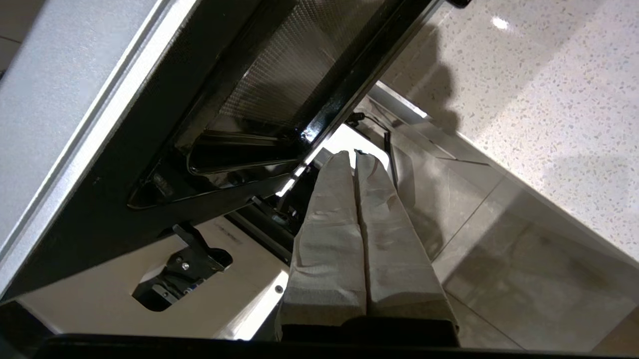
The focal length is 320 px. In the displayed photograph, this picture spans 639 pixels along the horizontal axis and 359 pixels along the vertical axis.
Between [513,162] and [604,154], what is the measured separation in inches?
3.07

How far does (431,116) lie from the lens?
32.4cm

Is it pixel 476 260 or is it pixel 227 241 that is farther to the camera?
pixel 476 260

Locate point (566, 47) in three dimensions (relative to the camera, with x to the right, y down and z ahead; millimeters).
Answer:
(224, -120, 289)

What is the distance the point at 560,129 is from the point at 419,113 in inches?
5.12

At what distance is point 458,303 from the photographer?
45.93 inches

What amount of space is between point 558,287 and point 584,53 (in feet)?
3.439

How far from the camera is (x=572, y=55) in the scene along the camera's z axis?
289 millimetres

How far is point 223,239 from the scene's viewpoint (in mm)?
392

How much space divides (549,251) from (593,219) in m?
0.910

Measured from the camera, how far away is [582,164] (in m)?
0.301

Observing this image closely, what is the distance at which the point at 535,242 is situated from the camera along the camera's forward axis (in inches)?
41.43

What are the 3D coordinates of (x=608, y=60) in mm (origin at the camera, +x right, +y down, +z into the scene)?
(258, -107, 285)

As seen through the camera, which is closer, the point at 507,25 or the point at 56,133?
the point at 56,133

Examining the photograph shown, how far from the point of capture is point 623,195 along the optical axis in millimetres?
298

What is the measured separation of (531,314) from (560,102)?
1076 mm

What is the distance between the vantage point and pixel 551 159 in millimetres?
305

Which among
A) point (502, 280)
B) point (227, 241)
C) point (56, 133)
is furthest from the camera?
point (502, 280)

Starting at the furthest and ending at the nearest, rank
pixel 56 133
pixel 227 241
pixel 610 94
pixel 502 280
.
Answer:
pixel 502 280 → pixel 227 241 → pixel 610 94 → pixel 56 133

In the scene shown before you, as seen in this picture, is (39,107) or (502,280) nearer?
(39,107)

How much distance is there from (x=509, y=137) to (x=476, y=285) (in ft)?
3.257

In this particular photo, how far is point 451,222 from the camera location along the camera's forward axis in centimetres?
113.3

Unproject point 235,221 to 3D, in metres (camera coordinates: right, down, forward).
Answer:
(-0.112, 0.055, 0.426)
